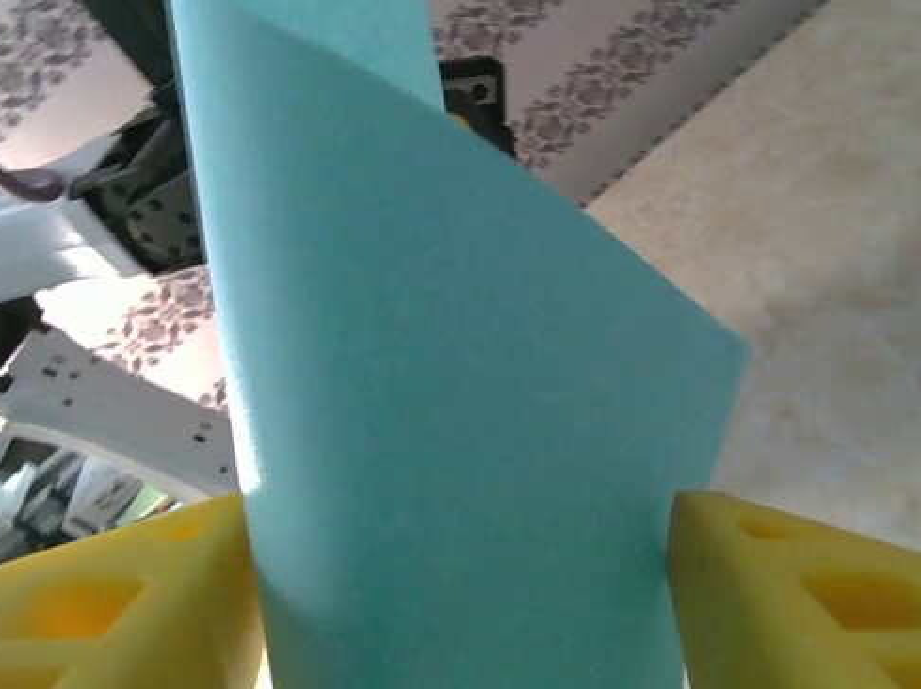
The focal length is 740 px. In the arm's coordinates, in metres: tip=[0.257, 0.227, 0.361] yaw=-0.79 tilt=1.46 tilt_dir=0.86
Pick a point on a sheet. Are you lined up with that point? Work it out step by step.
Sheet: at (432, 392)
Where the gripper would land if lowered straight down: (474, 528)
Offset right in the image ≈ 0.013 m (as if seen from straight overhead; perspective puts the point's pixel left of the landing spot)
Offset up in the image ≈ -0.004 m
Image right, in the arm's axes = (cos(yaw), sin(yaw)) = (cos(-0.79), sin(-0.79)) = (0.704, -0.710)
Image up, in the arm's axes = (-sin(yaw), cos(yaw)) = (0.710, 0.704)
Move = offset right · image right + offset up · image up = 0.013 · (0.704, -0.710) + (-0.004) · (0.710, 0.704) = (0.006, -0.012) m
Goal = tip + move = (0.257, 0.227) + (0.006, -0.012) = (0.263, 0.215) m
Distance to move = √(0.006² + (-0.012)²) = 0.013 m
Lined up (within 0.02 m)? 0.013 < 0.02, so yes
